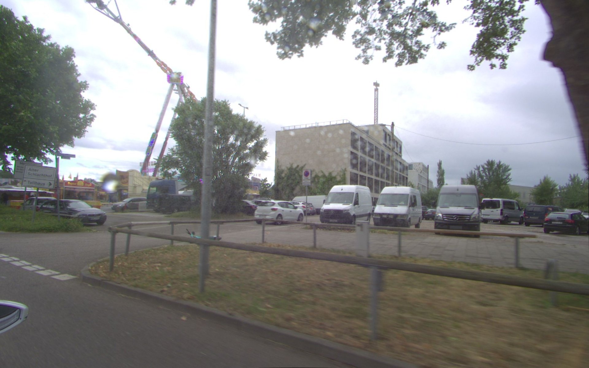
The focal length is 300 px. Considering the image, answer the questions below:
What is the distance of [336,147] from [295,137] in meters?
8.25

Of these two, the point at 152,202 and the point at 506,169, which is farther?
the point at 506,169

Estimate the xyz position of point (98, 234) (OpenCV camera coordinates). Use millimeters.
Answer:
(-8308, 1807, 12710)

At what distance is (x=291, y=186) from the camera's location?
54171 mm

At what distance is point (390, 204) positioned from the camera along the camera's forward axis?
16632mm

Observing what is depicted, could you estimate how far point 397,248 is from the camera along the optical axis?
9763 millimetres

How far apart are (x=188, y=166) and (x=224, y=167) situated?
13.3 ft

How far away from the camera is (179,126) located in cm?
2426

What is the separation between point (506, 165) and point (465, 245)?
49.8 meters

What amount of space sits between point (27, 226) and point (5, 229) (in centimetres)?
94

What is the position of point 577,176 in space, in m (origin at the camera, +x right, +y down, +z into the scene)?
(43.34, -1.95, 46.24)

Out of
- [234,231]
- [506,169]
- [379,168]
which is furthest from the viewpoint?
[379,168]

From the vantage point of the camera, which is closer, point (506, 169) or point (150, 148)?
point (506, 169)

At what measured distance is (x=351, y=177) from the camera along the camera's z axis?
5055 centimetres

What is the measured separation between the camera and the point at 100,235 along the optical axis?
1197cm

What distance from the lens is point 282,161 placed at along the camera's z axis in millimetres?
55558

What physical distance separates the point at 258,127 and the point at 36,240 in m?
17.1

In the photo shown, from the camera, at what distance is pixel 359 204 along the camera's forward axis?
18.7 m

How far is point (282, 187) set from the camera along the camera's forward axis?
181 ft

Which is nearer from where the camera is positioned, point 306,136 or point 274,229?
point 274,229

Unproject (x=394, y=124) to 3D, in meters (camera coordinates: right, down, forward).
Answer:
(8.77, -5.53, 26.60)

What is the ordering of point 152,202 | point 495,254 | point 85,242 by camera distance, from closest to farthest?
1. point 495,254
2. point 85,242
3. point 152,202

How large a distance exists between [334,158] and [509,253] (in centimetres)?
4163
